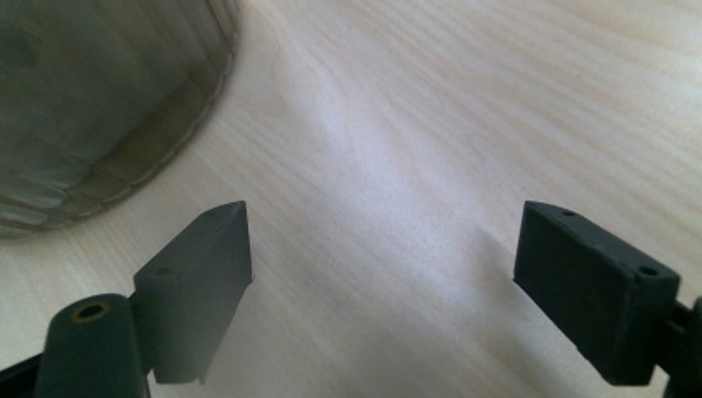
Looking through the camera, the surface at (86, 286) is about 12.5 cm away.
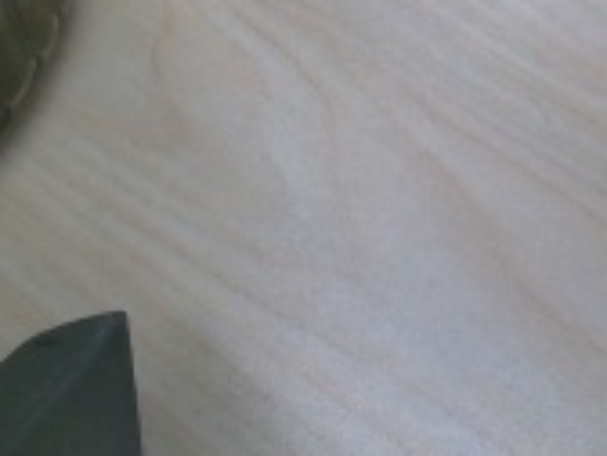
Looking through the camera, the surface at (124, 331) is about 9.0 cm away.
